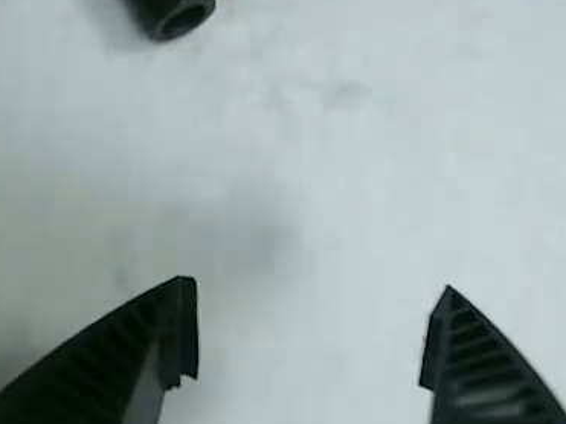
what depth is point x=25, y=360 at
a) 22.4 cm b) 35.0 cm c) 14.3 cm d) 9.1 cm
c)
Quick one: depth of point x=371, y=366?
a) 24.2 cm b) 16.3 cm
b)
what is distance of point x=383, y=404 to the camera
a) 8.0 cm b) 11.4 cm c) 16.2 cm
c)
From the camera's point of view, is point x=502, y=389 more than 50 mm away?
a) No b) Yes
b)
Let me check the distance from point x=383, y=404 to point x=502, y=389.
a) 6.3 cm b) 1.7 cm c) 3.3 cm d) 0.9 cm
a)
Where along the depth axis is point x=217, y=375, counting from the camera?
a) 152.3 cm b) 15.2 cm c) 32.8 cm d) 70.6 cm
b)
